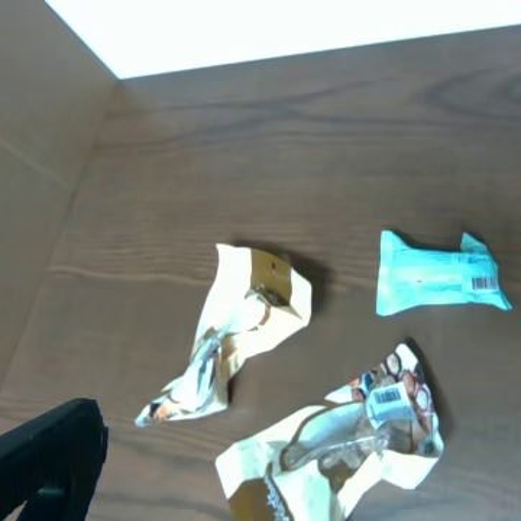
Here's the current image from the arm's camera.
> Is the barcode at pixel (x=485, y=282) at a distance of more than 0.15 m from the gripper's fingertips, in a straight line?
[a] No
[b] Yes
[b]
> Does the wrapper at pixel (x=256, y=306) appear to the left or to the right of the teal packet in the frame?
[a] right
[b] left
[b]
